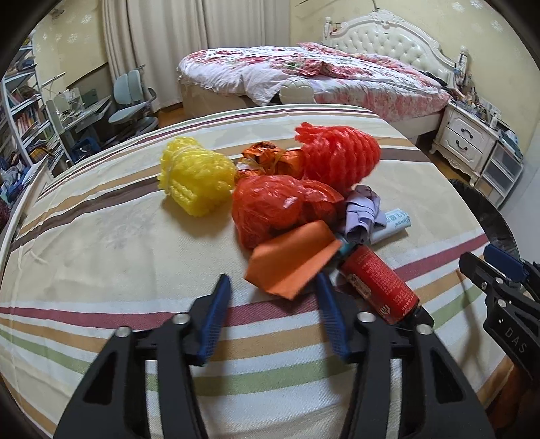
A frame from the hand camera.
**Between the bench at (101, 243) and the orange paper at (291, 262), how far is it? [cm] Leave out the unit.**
17.7

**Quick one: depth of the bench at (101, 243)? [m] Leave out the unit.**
0.146

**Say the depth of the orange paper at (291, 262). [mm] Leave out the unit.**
112

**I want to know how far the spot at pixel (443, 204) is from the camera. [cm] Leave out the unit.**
16.4

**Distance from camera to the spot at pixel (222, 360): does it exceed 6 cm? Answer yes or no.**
yes

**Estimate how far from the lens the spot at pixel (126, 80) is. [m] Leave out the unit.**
1.310

